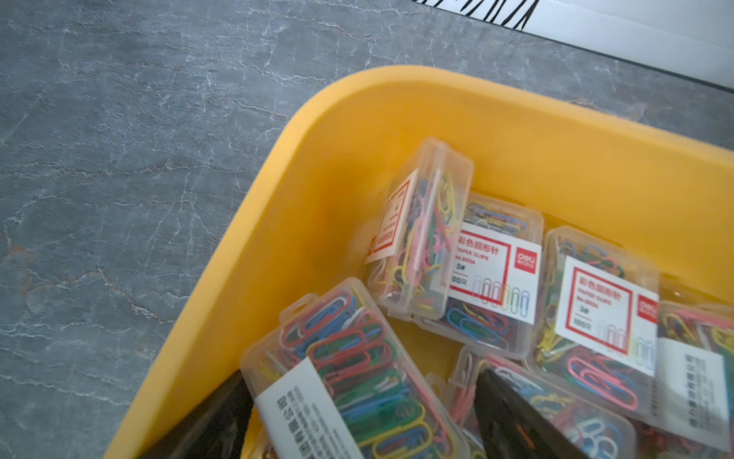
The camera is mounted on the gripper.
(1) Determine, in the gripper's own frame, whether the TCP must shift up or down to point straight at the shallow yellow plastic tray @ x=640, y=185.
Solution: Up.
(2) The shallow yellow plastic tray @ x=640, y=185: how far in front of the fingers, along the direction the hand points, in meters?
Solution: 0.04m.
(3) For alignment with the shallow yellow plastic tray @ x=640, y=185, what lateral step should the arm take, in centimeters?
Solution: Right by 11cm.
